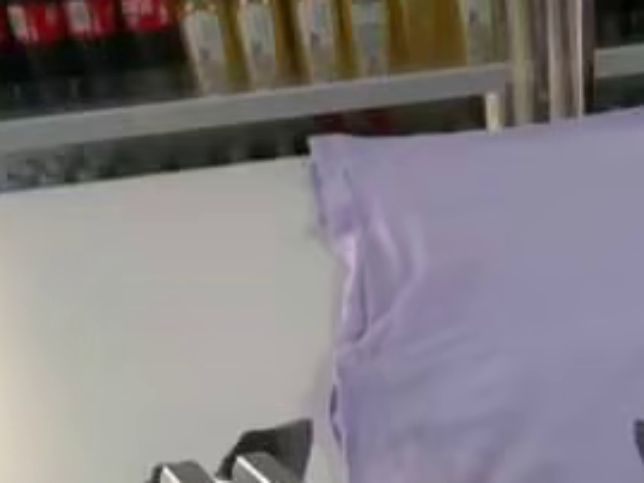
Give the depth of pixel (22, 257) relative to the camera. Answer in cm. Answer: 47.8cm
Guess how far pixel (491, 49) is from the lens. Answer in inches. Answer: 41.6in
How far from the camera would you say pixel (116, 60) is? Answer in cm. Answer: 107.8cm
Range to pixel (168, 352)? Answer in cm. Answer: 35.9cm
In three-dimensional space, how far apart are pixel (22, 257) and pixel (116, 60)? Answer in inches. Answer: 25.8in
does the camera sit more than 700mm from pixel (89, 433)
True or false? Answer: false
